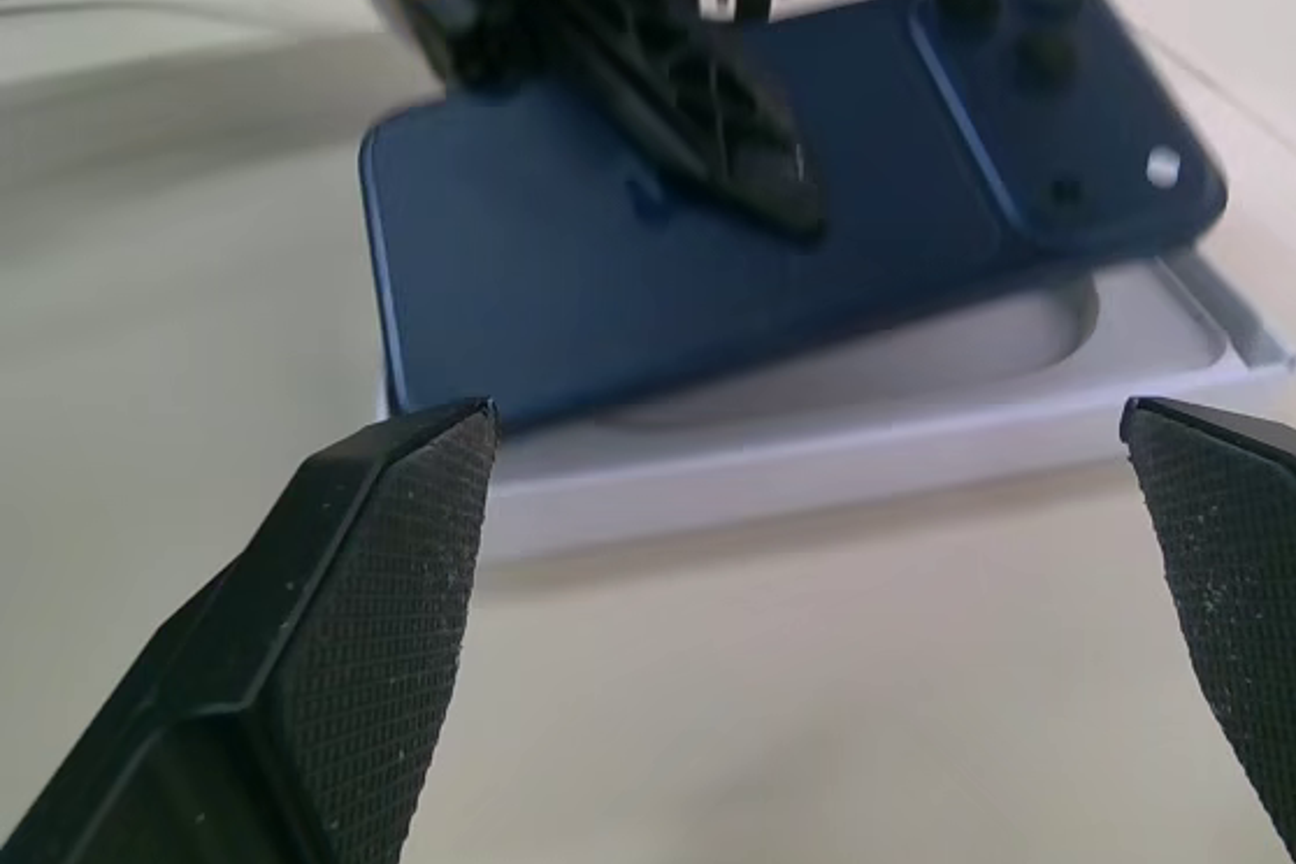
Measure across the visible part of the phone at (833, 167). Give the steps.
Real span ≈ 16.0 cm
Edge pixels: (378, 294), (1156, 77)
Span in the image = sqrt((1156 - 378)^2 + (294 - 77)^2) = 808 px
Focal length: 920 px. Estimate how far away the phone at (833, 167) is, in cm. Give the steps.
Distance = focal length * real span / span in the image = 920 * 16.0 / 808 = 18.2 cm
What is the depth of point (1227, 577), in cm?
8.1
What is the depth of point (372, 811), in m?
0.067
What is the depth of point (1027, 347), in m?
0.202
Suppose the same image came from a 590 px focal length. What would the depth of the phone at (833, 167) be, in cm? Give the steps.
Distance = focal length * real span / span in the image = 590 * 16.0 / 808 = 11.7 cm
